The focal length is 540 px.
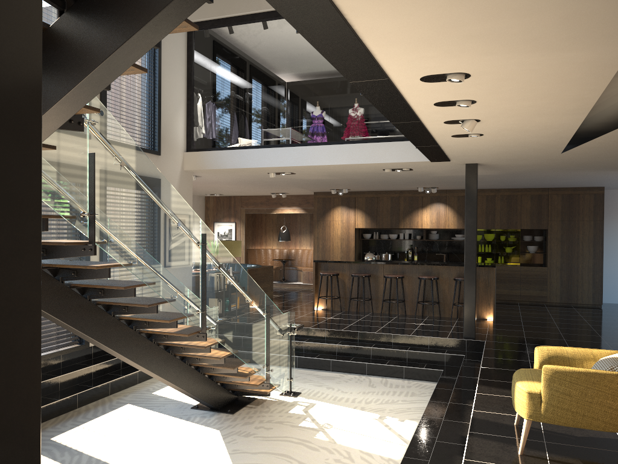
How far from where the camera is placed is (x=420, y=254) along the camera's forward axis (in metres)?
14.1

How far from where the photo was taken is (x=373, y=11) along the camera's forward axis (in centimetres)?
264

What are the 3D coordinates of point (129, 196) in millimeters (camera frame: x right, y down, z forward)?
(-1375, -327, 4099)

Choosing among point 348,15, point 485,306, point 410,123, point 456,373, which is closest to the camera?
point 348,15

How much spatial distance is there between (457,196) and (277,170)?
5559mm

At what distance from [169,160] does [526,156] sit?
5.66 metres

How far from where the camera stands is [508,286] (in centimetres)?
1265

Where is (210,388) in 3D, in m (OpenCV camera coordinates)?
(-1.15, 1.74, 6.26)

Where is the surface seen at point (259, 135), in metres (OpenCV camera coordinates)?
(-2.90, -6.12, 31.59)

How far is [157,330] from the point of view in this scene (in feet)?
16.6

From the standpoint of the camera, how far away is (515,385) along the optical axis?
4065mm

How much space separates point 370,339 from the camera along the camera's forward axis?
866 centimetres

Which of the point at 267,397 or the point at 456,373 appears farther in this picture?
the point at 456,373

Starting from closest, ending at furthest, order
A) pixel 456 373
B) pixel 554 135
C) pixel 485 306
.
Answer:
pixel 554 135 → pixel 456 373 → pixel 485 306

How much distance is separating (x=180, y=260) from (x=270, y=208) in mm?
11016

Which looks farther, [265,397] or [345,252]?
[345,252]

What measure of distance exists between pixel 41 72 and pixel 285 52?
33026mm

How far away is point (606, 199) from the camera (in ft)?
41.7

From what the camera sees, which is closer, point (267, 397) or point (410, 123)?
point (410, 123)

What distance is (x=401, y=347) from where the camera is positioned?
8380 mm

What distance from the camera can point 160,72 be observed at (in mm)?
8799

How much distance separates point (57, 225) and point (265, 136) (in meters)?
26.9

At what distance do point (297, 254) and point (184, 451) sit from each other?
11.5 meters
